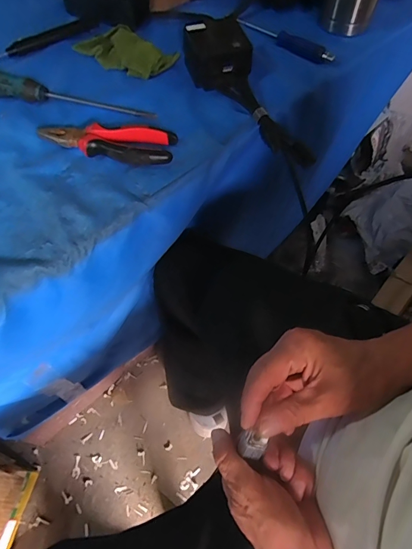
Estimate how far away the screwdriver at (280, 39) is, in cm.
53.0
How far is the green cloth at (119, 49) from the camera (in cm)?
50.9
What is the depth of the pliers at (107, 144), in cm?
42.4
